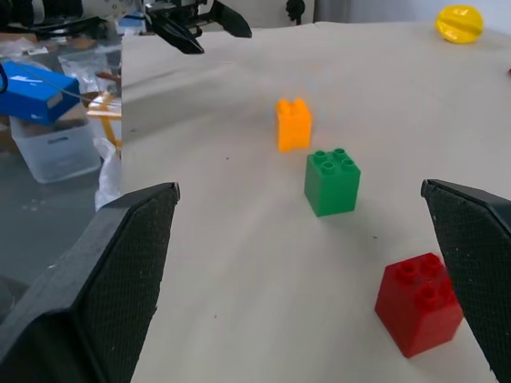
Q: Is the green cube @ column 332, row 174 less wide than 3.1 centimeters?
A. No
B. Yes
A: A. No
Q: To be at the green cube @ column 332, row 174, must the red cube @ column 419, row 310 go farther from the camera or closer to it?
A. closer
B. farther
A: B. farther
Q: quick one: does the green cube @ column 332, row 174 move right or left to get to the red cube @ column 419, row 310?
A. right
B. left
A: A. right
